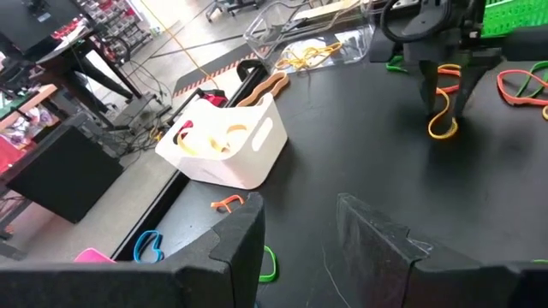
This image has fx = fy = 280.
Input: Is 61 cm more than the distance from the fingertips to the white basket @ (238, 168)?
Output: yes
Input: how far do the fingers have to go forward to get to the pink basket @ (90, 256)
No need to be exact. Tell me briefly.
Output: Looking down the gripper's axis, the fingertips are behind the pink basket @ (90, 256) by 21 cm.
Input: is the pink basket @ (90, 256) more right than the gripper fingers
Output: no
